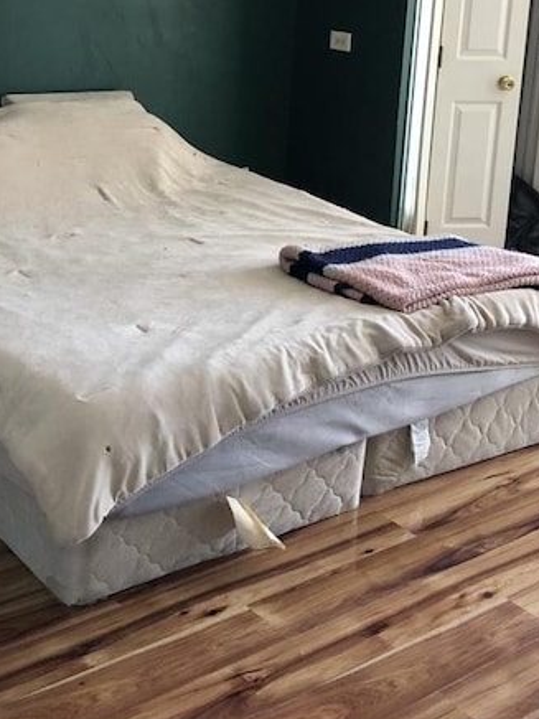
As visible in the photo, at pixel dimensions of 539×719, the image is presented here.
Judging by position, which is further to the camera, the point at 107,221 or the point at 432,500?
the point at 107,221

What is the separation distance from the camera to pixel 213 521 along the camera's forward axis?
9.16 feet

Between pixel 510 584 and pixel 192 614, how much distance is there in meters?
0.80

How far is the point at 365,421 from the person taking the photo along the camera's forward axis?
10.0 feet

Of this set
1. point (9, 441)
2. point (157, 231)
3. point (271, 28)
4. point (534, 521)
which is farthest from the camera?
point (271, 28)

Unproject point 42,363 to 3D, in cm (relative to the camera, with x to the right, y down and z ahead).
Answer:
(-54, 1, 266)

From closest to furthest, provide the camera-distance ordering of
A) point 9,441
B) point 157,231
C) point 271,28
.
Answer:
point 9,441, point 157,231, point 271,28

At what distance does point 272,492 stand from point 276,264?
2.77 ft

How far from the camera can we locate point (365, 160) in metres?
5.00

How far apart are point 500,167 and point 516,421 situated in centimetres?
195

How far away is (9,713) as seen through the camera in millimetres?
2343

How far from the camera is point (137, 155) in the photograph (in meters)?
4.26

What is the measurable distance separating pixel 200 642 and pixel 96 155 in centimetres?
215

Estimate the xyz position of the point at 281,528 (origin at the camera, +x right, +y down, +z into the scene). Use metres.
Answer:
(0.03, 0.44, 3.02)

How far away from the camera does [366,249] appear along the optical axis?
11.5 ft

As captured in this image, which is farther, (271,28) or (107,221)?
(271,28)

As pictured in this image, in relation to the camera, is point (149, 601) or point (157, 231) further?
point (157, 231)

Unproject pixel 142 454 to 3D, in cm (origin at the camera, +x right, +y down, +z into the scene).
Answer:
(-28, 21, 251)

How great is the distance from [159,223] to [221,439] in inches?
57.5

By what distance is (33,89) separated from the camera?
4.42m

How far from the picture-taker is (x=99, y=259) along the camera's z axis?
3.53 m

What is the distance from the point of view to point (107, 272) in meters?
3.40

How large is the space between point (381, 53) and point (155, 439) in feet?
9.23
